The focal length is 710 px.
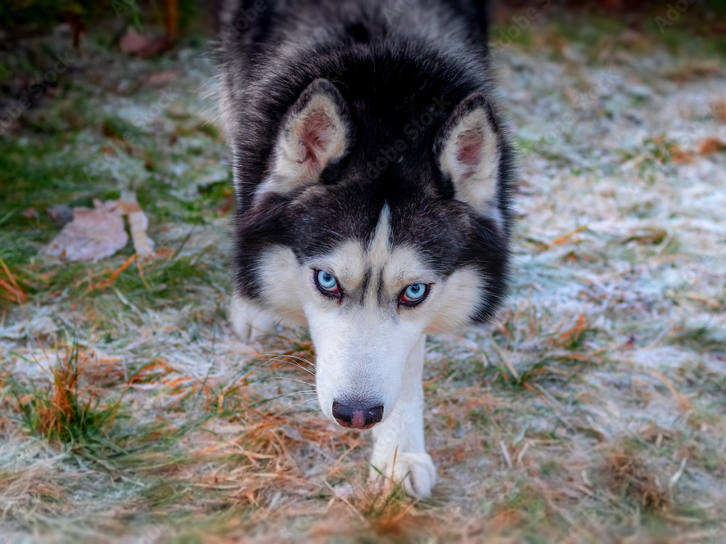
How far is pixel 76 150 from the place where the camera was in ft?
18.3

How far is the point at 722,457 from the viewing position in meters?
3.20

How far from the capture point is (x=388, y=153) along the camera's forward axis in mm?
2827

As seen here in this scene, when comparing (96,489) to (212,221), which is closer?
(96,489)

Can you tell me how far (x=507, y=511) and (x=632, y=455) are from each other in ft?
2.35

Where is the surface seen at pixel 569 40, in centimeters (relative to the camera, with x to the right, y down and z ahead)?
(231, -259, 795)

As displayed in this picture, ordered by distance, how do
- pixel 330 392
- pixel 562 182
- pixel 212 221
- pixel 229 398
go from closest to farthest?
pixel 330 392 → pixel 229 398 → pixel 212 221 → pixel 562 182

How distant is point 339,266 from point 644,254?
2.96 metres

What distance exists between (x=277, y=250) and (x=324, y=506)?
106 cm

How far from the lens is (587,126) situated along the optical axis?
6713 millimetres

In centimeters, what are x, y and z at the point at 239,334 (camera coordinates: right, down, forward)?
(-68, 34, 385)

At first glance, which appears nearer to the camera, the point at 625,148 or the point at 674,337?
the point at 674,337

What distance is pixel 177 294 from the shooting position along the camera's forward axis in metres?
4.10

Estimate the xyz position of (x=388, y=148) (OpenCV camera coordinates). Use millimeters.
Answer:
(102, -497, 2835)

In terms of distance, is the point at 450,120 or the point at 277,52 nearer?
the point at 450,120

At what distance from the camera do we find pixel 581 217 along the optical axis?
5326 millimetres

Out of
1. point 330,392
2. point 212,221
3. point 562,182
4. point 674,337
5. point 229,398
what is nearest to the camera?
point 330,392

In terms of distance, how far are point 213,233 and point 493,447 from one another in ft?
7.71

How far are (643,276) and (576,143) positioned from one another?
2.15 metres

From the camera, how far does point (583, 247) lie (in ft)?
16.0

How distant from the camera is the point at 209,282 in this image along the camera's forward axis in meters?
4.21

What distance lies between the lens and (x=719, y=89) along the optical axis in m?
7.35

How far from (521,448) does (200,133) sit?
409 centimetres
